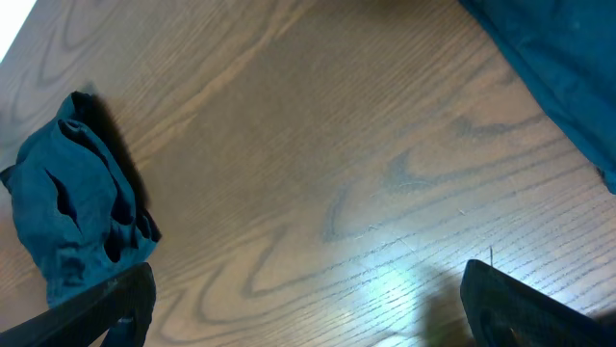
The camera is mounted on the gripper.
| required lateral move for the cloth at pixel (552, 35) | right |
| forward gap from the jaw tips along the gripper's pointing direction to the cloth at pixel (552, 35) | 19.4 centimeters |
